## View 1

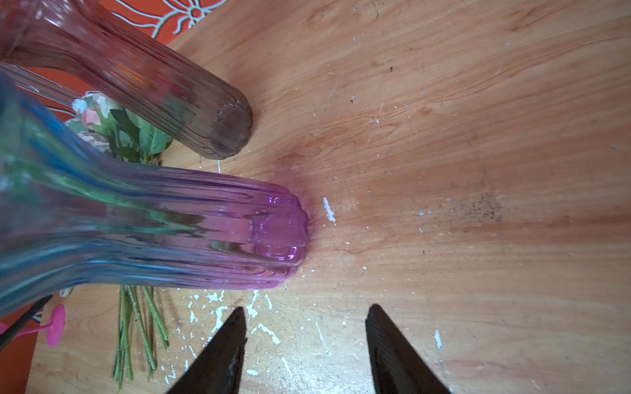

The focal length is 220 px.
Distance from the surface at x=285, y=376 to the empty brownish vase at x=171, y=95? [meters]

About 0.299 m.

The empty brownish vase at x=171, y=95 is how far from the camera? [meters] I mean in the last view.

About 0.233 m.

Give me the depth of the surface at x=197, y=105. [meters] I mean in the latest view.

About 0.256 m.

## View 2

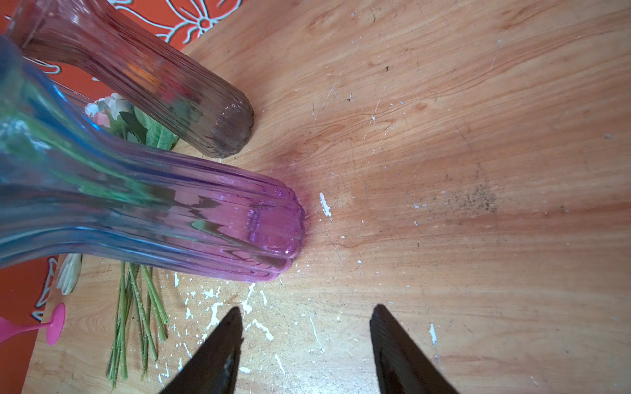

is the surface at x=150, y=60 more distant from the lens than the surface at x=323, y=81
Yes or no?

No.

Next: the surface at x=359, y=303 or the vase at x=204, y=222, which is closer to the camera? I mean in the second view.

The vase at x=204, y=222.

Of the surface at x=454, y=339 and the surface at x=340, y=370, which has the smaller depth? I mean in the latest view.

The surface at x=454, y=339.

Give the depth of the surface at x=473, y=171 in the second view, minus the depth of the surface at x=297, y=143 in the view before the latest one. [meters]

-0.094 m.

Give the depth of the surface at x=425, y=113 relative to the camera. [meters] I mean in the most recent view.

About 0.219 m.

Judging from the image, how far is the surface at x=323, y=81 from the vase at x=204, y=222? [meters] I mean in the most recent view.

About 0.229 m.

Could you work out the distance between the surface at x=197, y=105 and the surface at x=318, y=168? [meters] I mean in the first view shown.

About 0.156 m.

